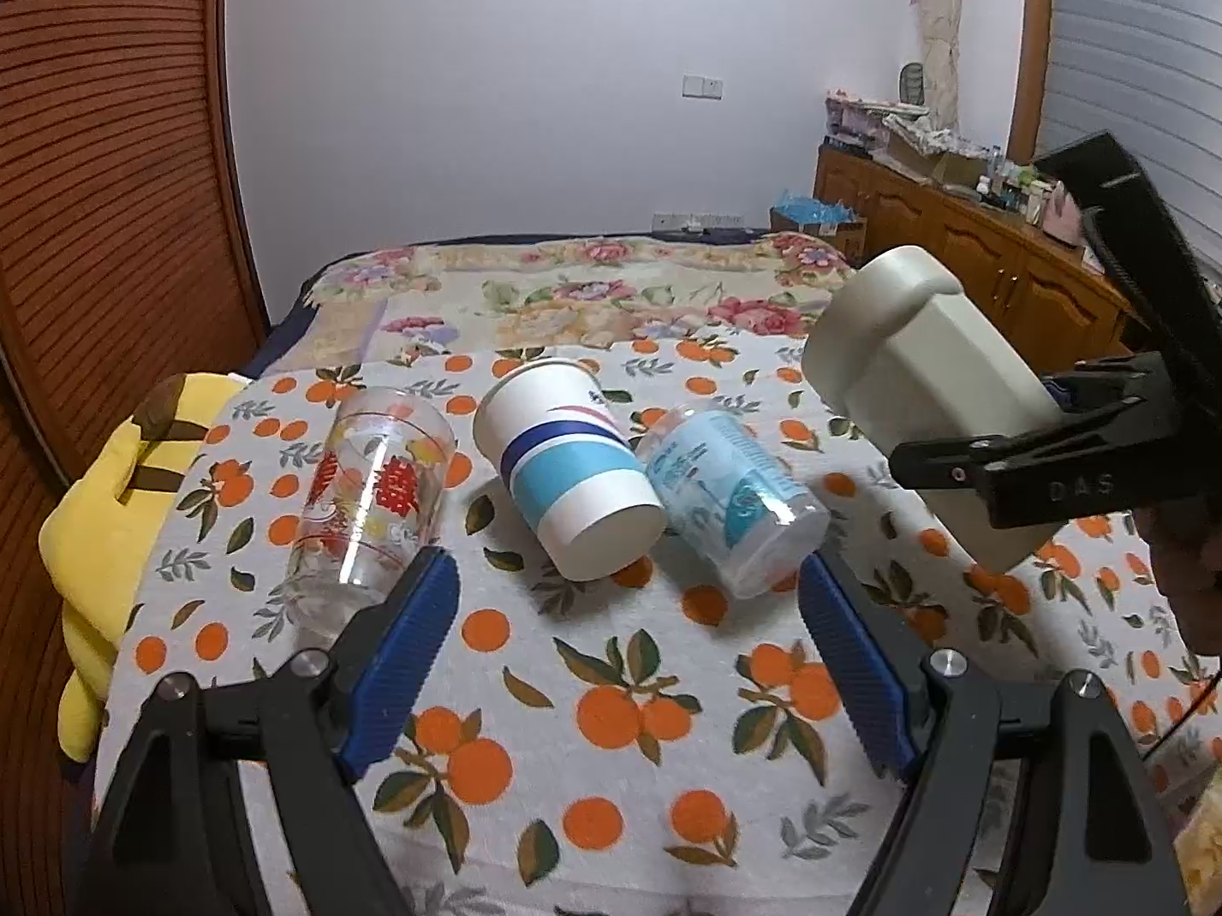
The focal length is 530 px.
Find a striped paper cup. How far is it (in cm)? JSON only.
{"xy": [572, 467], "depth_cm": 20.9}
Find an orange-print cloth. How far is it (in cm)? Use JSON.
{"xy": [636, 711], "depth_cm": 18.0}
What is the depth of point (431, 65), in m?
1.527
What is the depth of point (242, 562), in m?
0.208
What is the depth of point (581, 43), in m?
1.614
